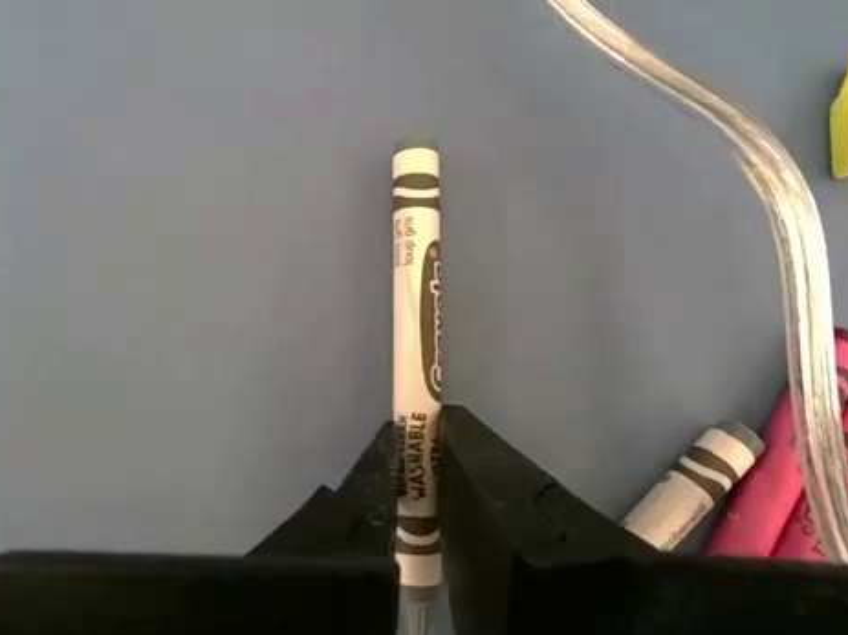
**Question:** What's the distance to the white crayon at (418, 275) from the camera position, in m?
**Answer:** 0.101 m

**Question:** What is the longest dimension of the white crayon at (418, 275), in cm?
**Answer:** 7.5 cm

